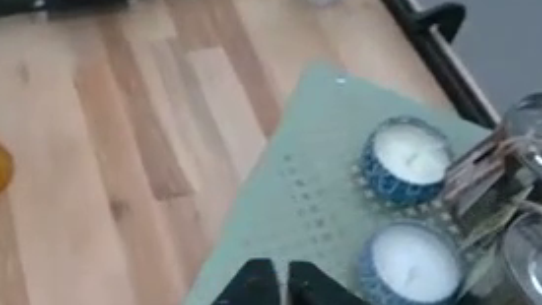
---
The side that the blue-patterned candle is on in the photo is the right.
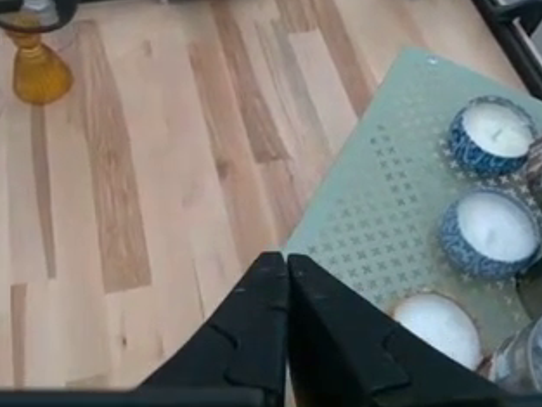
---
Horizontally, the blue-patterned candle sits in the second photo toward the right.
